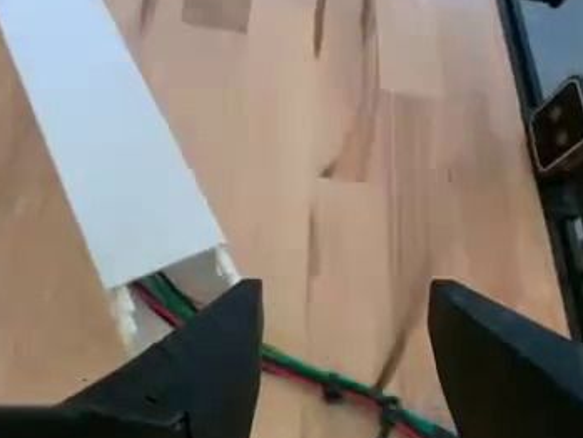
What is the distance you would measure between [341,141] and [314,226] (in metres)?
0.068

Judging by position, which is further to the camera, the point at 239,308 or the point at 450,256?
the point at 450,256

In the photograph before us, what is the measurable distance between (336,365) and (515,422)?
0.728ft

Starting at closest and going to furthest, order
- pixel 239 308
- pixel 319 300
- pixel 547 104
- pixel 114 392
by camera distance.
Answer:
pixel 114 392
pixel 239 308
pixel 319 300
pixel 547 104

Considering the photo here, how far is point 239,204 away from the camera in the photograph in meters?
0.310

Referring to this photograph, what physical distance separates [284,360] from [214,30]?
0.228 meters

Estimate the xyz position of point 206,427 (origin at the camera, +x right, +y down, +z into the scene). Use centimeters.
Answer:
(-1.0, 2.4, 6.2)

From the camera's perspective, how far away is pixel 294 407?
26.3cm

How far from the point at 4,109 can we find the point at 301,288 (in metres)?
0.195

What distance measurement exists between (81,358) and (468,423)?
0.215 m

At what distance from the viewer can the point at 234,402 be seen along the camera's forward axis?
76mm

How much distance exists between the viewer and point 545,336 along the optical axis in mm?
74

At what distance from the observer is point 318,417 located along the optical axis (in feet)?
0.866

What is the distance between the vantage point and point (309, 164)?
337 mm

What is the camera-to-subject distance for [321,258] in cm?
30.8

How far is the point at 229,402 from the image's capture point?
73 millimetres

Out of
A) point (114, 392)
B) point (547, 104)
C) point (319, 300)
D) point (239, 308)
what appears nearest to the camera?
point (114, 392)

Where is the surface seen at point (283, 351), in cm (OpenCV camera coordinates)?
(-0.4, 6.7, 27.5)

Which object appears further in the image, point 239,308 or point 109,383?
point 239,308

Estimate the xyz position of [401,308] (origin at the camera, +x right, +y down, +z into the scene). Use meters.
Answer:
(0.061, 0.050, 0.305)

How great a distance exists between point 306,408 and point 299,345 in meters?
0.031

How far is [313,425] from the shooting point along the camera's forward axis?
0.261m

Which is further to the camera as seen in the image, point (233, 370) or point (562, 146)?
point (562, 146)
